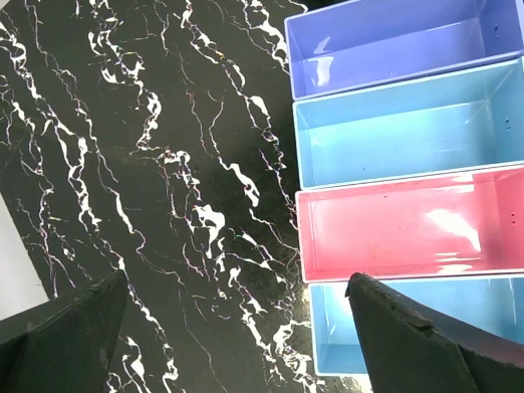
Input: The gripper tips — how far from the light blue bin at x=463, y=120? No need to be exact. Tell me briefly.
Output: roughly 299 millimeters
Input: teleop check: sideways distance from claw to the purple-blue bin at x=429, y=26? No need to be exact. Tell me briefly.
Output: 169 millimeters to the right, roughly.
Input: How far past the fingertips, in the pointing direction, is the purple-blue bin at x=429, y=26? No need to be exact. Tell me briefly.
Output: 281 millimeters in the pointing direction.
